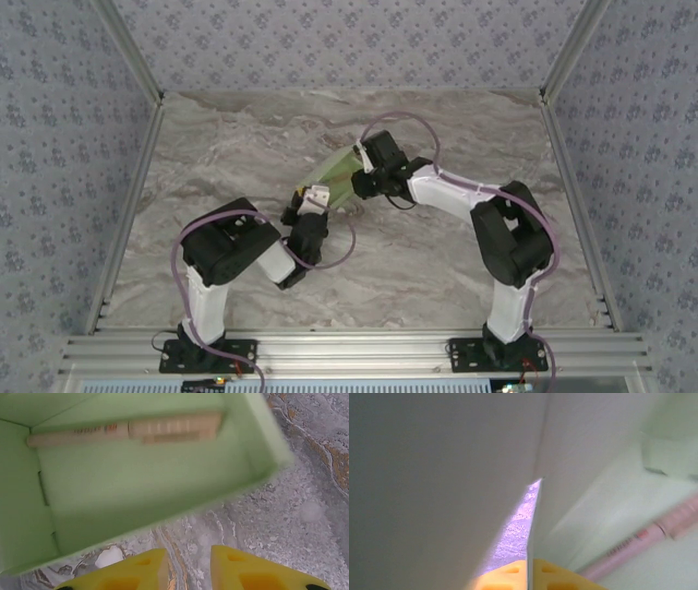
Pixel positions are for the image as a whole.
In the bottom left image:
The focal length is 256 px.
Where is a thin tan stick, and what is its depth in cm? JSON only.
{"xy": [124, 429], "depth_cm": 16.4}
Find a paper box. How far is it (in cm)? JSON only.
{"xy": [139, 481], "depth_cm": 17.1}
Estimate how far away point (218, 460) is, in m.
0.164
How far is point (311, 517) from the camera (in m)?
0.148
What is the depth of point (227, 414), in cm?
16.7
